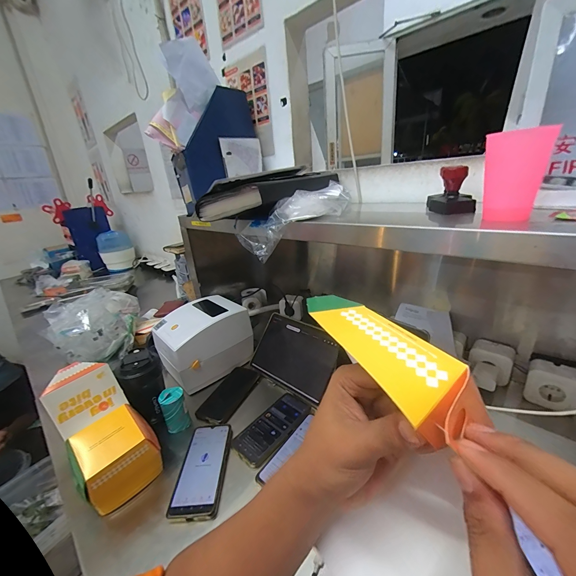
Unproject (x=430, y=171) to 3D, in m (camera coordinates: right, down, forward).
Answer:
(0.332, -0.273, 0.651)

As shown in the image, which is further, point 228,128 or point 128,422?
point 228,128

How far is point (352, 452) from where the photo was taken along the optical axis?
0.184 meters

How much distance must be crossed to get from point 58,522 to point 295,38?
5.656 feet

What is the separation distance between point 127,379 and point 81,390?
7.4cm

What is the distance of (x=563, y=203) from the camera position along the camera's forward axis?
0.435 meters

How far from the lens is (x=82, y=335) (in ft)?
2.791

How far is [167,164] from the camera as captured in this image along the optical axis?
146.2cm

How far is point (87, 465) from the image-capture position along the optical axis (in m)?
0.435

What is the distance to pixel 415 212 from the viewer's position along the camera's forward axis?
685mm

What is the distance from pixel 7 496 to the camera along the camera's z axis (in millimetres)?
1071

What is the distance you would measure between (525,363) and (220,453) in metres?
0.702

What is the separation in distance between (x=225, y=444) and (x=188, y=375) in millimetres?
198

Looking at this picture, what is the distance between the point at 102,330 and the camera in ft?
2.884

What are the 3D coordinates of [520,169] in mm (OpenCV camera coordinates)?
(309, -157, 370)

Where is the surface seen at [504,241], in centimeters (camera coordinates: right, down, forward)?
(42.5, -9.2, 54.8)

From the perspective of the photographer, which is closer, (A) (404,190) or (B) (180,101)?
(A) (404,190)

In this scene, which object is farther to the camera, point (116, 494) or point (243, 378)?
point (243, 378)

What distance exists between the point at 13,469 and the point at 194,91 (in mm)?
1776

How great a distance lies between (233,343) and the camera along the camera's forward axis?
0.742 meters

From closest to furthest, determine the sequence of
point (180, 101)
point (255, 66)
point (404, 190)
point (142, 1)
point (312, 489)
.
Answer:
point (312, 489), point (404, 190), point (180, 101), point (255, 66), point (142, 1)

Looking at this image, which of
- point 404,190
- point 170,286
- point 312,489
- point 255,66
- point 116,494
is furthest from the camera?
point 170,286

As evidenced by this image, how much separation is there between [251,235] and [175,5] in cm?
104.8
